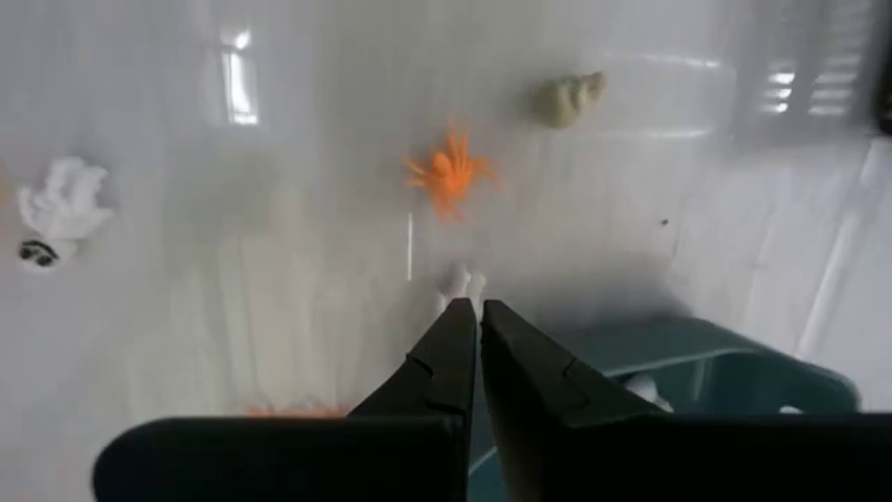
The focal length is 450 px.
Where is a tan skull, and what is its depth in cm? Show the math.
Pixel: (572, 98)
Edge pixels: (528, 108), (598, 96)
Size in the image = sqrt((598 - 528)^2 + (108 - 96)^2) = 71 px
True size ≈ 2.3 cm
Distance = focal length * true size / size in the image = 450 * 2.3 / 71 = 14.6 cm
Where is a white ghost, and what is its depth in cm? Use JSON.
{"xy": [56, 209], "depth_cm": 12.5}
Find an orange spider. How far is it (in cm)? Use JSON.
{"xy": [446, 170], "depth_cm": 15.5}
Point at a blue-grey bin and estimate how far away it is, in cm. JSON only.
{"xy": [669, 377], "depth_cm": 20.4}
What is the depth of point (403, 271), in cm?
16.5
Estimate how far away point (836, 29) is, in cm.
17.3
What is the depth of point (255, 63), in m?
0.132
